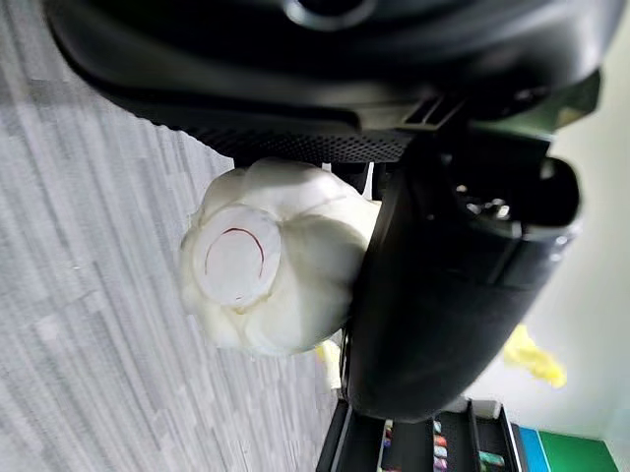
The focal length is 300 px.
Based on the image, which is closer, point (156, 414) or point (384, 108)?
point (384, 108)

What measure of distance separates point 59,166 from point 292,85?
0.894 meters

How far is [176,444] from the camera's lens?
3.455ft

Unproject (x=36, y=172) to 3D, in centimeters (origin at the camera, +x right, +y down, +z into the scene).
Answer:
(-63.5, -16.2, 64.1)

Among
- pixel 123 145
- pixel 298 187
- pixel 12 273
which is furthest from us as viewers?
pixel 123 145

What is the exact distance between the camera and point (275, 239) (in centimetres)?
7.5

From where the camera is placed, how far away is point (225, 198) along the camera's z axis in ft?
0.267

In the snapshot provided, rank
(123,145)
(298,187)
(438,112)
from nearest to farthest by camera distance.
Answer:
1. (438,112)
2. (298,187)
3. (123,145)

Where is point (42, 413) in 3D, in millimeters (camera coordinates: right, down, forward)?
(-665, 385, 679)

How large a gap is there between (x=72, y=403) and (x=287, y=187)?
99.7 cm

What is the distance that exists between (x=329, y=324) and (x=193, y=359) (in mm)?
1231

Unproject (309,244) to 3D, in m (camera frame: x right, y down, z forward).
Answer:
(-0.005, -0.001, 0.075)

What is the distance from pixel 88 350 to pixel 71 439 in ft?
0.713

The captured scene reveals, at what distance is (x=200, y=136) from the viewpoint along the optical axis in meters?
0.076

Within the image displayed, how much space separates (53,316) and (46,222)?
0.713ft

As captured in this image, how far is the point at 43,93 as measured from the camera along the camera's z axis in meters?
0.640

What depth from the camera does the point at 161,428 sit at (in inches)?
39.09

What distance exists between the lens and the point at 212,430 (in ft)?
4.058

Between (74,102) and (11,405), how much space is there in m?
0.691

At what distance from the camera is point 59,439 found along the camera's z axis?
71.2cm

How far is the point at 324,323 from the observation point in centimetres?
7.7

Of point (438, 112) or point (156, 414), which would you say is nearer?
point (438, 112)

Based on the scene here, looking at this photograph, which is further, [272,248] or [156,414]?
[156,414]
